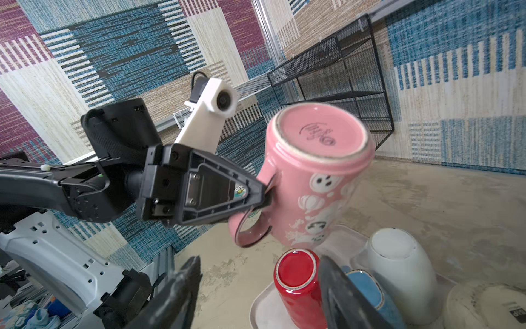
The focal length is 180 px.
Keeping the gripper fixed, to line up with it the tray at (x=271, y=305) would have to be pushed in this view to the left.
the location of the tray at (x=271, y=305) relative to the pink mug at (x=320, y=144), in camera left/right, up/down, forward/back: 2.4 cm to the left, 27.1 cm down and 21.8 cm forward
